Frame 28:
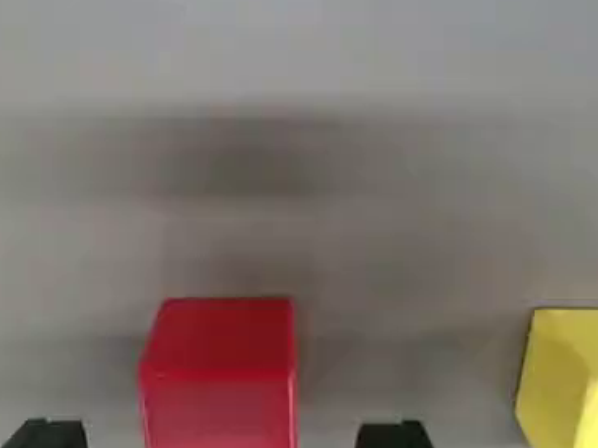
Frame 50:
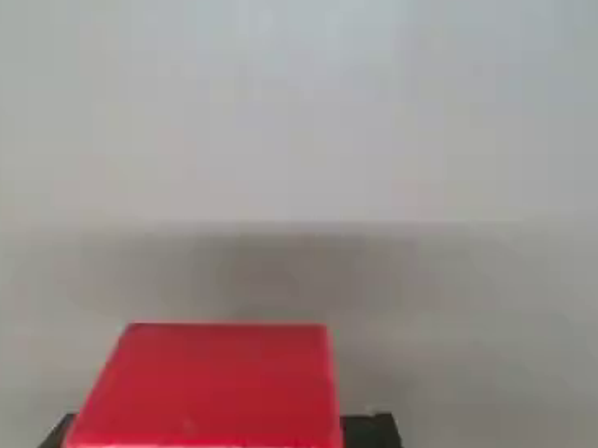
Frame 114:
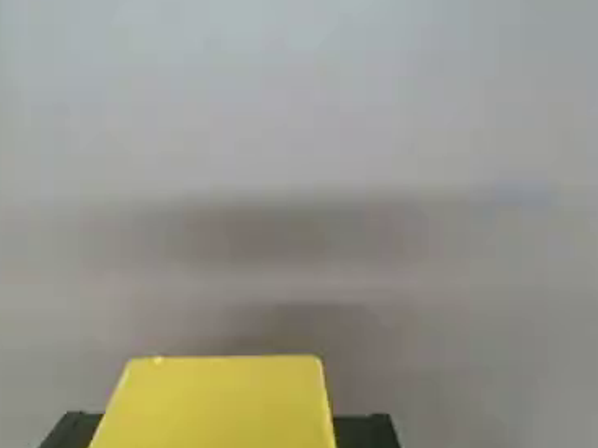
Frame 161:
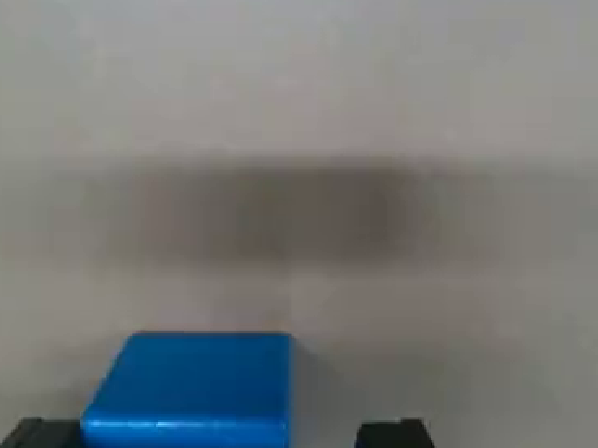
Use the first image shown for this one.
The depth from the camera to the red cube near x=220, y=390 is 18.3 cm.
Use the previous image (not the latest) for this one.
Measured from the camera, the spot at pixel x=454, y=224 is 29.1 cm away.
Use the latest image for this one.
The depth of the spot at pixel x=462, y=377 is 19.4 cm.
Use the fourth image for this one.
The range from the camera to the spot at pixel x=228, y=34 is 16.7 cm.
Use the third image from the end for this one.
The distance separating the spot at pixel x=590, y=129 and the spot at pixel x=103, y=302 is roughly 18.7 cm.
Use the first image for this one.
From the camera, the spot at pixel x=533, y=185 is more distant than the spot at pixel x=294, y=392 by 3.4 cm.
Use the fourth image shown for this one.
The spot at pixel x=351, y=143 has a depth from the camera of 17.5 cm.
